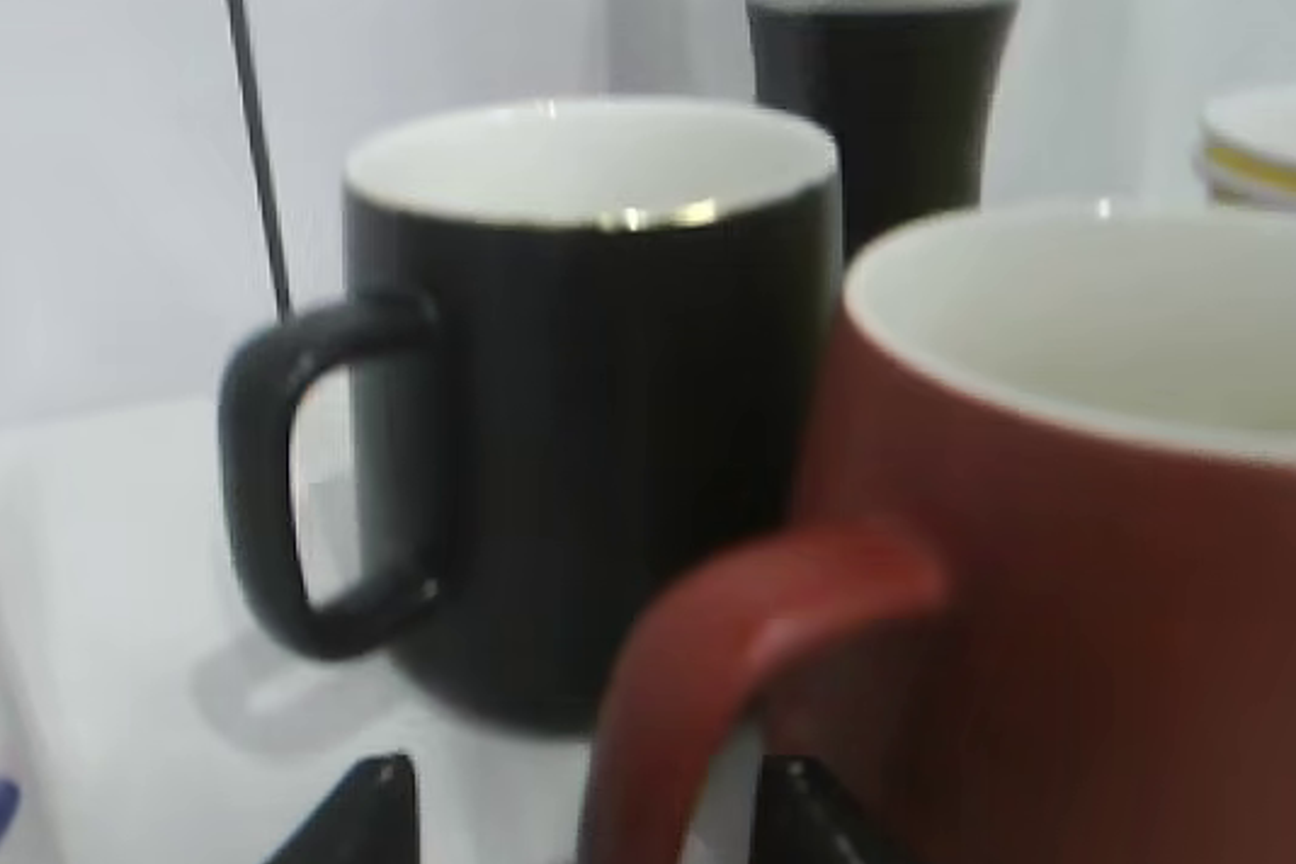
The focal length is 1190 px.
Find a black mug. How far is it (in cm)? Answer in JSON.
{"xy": [578, 328], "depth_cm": 16.7}
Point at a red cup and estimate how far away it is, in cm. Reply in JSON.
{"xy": [1035, 610], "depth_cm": 11.4}
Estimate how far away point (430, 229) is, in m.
0.169
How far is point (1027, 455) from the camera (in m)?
0.113
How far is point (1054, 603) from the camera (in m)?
0.113
